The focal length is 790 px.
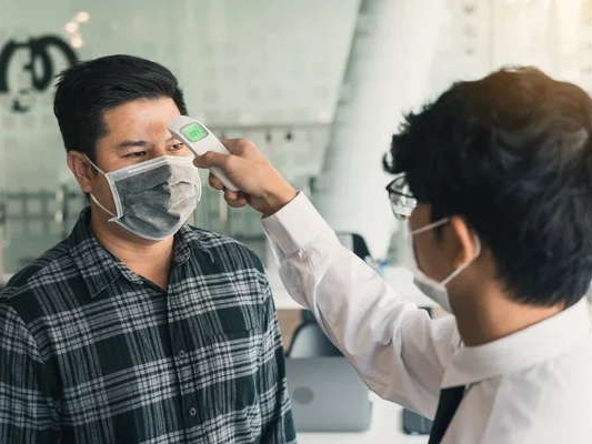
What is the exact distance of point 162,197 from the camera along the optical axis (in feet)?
4.70

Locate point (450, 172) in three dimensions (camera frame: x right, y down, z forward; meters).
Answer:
(0.18, -0.06, 0.94)

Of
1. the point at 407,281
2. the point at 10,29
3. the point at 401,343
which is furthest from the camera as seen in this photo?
the point at 10,29

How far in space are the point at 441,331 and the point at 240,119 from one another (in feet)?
10.7

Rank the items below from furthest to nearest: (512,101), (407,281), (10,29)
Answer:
(10,29), (407,281), (512,101)

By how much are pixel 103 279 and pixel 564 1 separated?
138 inches

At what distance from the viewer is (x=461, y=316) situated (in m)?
1.03

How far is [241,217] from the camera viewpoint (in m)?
4.48

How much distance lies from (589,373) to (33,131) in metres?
4.08

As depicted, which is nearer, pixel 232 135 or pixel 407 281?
pixel 407 281

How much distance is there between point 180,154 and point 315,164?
3.02 meters

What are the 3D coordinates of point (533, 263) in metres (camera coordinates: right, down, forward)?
(0.28, 0.05, 0.94)

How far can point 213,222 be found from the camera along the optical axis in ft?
14.7

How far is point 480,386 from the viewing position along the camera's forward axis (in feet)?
3.28

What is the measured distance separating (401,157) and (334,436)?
155 centimetres

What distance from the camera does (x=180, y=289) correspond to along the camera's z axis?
54.8 inches

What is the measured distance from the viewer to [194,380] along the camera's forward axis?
4.41 ft

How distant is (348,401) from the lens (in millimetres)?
2384

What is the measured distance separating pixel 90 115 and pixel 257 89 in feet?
9.80

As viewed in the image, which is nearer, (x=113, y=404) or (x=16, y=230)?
(x=113, y=404)

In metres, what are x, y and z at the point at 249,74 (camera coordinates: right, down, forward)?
(-0.26, -0.81, 4.34)

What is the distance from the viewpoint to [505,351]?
960 millimetres

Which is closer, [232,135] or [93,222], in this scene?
[93,222]
